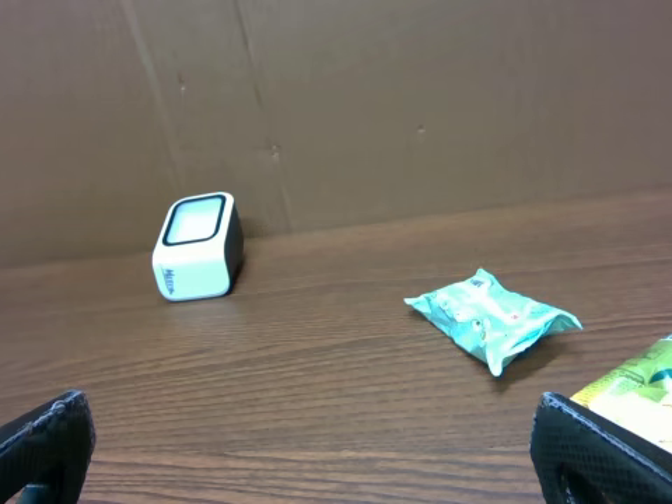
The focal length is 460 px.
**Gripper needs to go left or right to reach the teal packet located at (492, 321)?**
Right

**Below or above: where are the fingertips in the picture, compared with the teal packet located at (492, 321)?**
Below

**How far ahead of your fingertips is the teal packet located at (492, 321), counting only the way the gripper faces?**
9 inches

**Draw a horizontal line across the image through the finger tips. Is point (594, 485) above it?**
No

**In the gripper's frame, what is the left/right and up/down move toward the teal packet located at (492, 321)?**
Right by 5 inches; down by 5 inches

